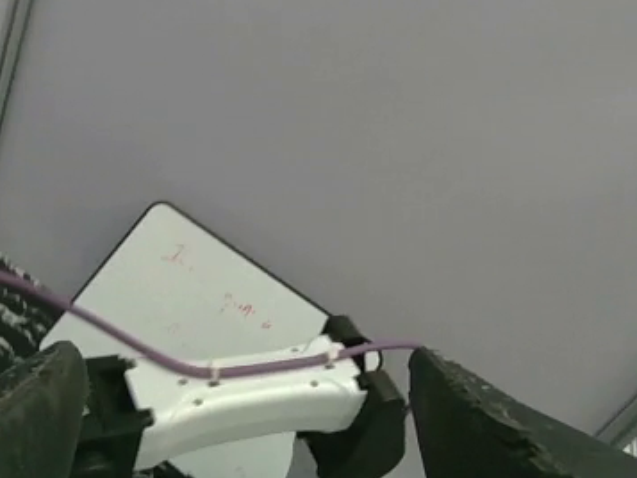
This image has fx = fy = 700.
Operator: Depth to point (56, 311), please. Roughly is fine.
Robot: About 1071mm
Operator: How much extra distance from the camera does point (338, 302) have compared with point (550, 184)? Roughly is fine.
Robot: About 152mm
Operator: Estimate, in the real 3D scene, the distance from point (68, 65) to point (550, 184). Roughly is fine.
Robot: About 702mm
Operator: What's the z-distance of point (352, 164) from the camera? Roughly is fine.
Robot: About 935mm
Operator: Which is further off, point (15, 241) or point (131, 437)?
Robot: Point (15, 241)
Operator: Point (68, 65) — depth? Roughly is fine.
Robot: About 1021mm
